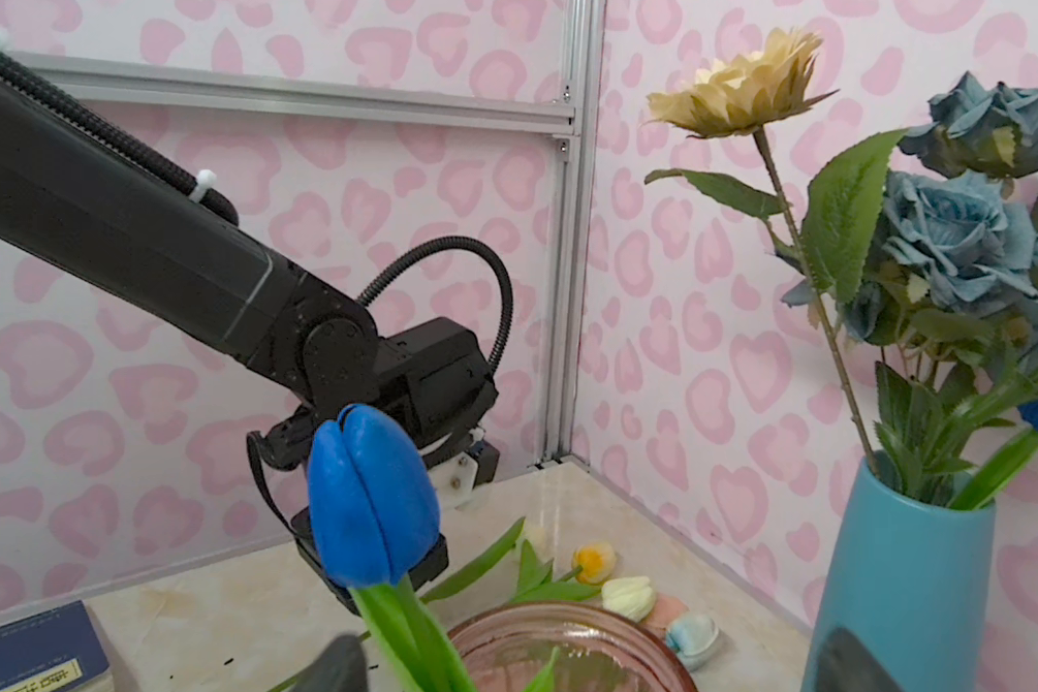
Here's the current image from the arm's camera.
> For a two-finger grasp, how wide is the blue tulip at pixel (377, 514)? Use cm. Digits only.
3.1
